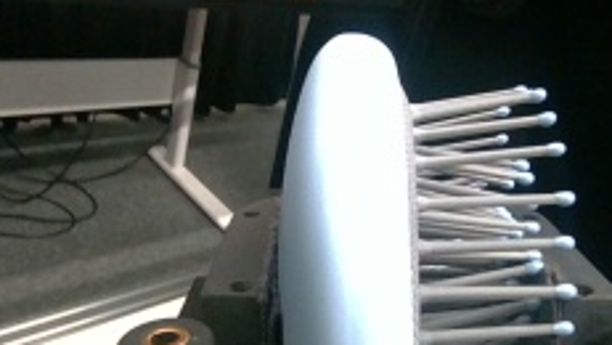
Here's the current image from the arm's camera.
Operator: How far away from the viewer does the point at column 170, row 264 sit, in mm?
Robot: 1571
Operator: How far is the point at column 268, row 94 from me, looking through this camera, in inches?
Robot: 101.1
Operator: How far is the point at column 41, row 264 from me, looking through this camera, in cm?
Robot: 146.2
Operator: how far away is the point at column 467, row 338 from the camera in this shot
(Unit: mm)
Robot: 77
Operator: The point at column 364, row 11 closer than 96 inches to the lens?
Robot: Yes.
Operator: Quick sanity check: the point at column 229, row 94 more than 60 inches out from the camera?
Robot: Yes.
